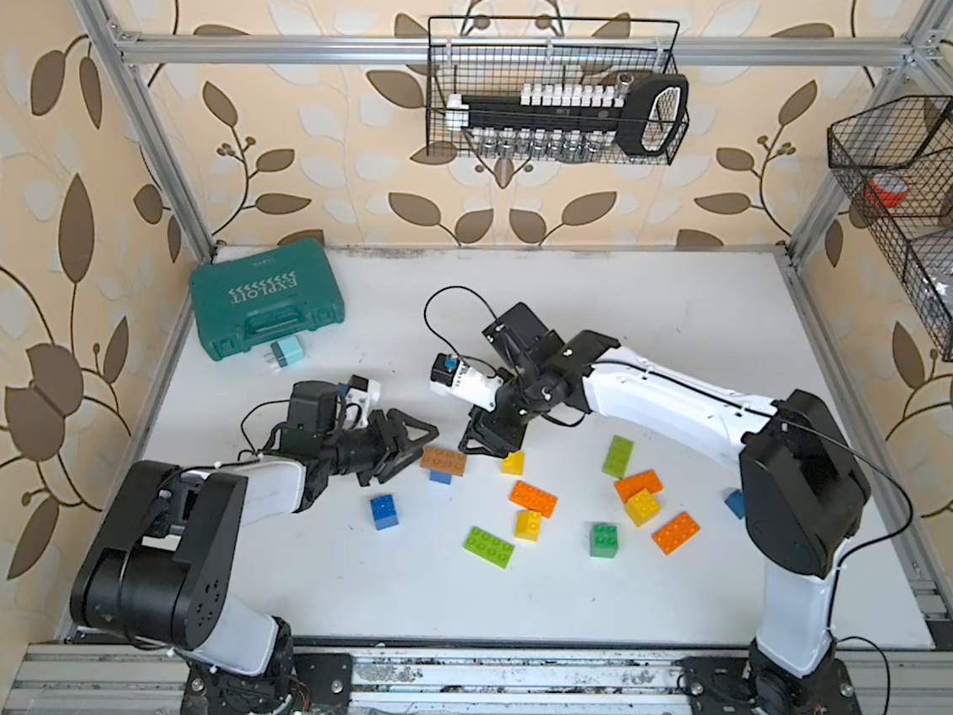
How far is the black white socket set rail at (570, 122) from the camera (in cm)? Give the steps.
Physical size ≈ 11.0 cm
Opposite edges: (568, 83), (573, 160)
Apparent size = √((573 − 568)² + (160 − 83)²) = 77 px
Focal length ≈ 620 px
Depth = focal length × physical size ÷ apparent size = 620 × 11.0 ÷ 77 = 88.6 cm
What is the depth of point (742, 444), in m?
0.51
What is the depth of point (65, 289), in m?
0.86
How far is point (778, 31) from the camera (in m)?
0.92
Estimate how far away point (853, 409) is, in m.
1.05
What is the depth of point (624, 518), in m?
0.90
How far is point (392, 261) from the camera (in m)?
1.21
